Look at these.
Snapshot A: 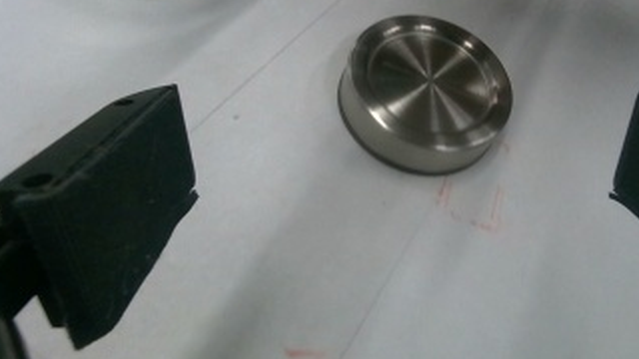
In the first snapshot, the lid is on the right.
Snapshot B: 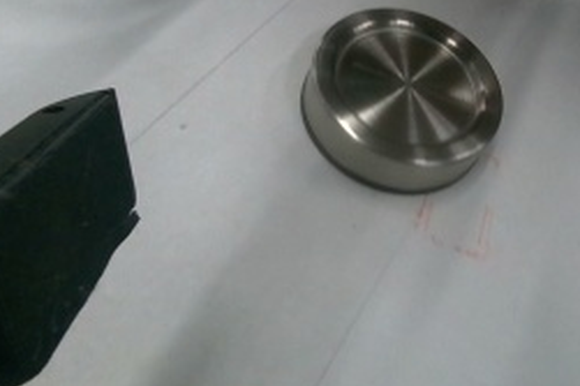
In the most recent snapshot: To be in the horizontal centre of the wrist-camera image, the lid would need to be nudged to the left.
